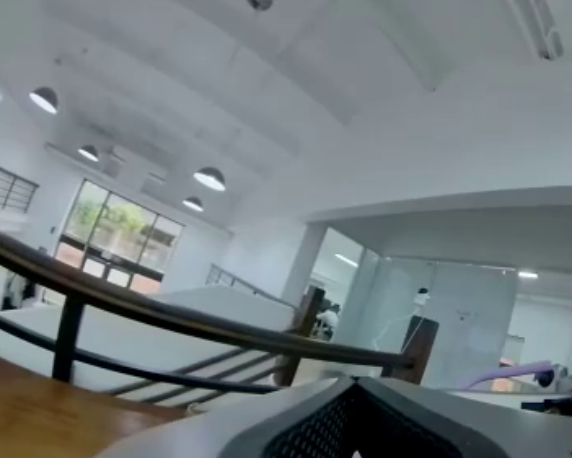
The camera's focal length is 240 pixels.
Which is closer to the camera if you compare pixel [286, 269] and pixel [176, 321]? Looks like pixel [176, 321].
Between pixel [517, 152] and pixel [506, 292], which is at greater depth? pixel [506, 292]
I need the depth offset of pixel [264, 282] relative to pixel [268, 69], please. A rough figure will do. Looks like 1.0 m.
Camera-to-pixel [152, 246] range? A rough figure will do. It's about 7.3 m away.
